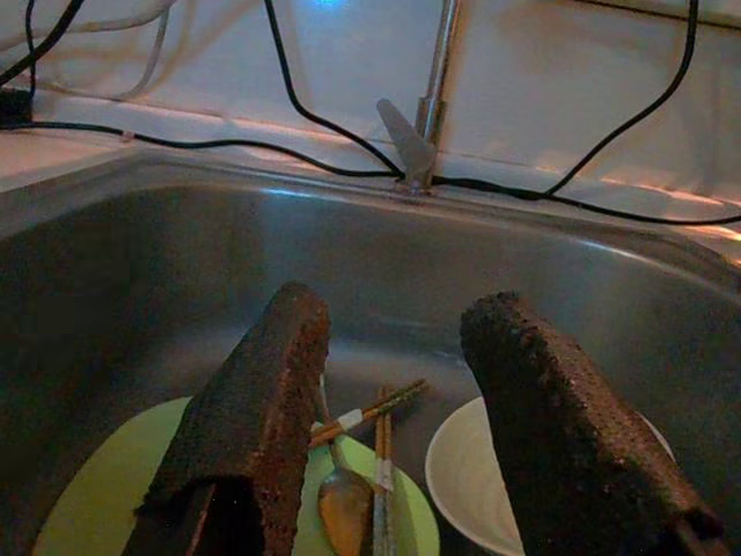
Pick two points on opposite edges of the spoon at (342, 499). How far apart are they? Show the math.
True size: about 3.8 cm
Endpoints: (319, 498), (372, 501)
Apparent size = sqrt((372 - 319)^2 + (501 - 498)^2) = 53 px
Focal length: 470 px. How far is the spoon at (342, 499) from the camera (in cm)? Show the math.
Depth = focal length * true size / apparent size = 470 * 3.8 / 53 = 33.7 cm
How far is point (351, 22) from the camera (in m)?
0.455
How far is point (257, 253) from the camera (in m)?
0.435
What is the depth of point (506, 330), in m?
0.087
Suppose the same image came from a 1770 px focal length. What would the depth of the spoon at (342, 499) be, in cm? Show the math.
Depth = focal length * true size / apparent size = 1770 * 3.8 / 53 = 126.9 cm
